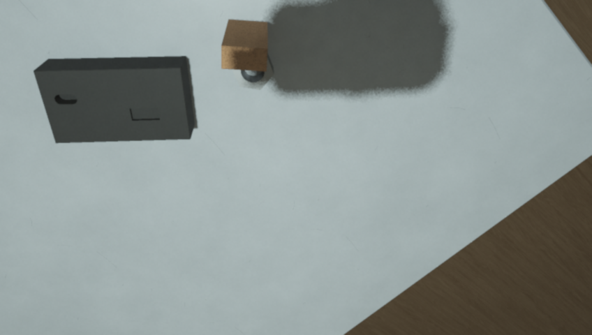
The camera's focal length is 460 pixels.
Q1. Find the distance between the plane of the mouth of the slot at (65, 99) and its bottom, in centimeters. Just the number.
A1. 1.0

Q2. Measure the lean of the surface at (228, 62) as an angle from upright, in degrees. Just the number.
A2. 90

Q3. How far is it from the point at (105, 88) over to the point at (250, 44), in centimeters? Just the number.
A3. 13.7

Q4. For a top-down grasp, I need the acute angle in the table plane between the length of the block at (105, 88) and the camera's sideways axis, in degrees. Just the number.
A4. 0

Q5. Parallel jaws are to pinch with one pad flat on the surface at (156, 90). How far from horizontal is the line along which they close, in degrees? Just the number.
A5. 90

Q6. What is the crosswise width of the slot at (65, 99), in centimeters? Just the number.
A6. 0.9

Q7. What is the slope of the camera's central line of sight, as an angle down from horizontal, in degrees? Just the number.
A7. 58

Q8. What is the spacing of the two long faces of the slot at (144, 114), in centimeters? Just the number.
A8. 1.1

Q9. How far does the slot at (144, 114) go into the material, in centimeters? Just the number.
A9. 0.3

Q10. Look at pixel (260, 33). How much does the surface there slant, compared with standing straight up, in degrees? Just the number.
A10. 0

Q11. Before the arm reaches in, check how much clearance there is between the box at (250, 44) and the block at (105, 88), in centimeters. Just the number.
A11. 4.0

